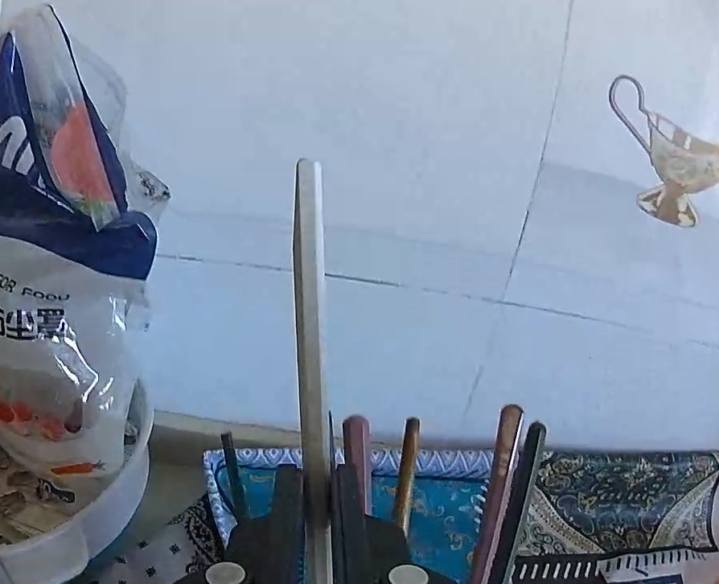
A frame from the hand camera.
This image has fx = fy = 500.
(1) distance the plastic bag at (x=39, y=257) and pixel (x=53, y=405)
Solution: roughly 2.8 in
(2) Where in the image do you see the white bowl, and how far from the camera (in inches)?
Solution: (x=55, y=546), 6.7 in
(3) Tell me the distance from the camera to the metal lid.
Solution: no metal lid in view
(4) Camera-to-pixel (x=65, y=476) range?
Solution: roughly 8.0 in
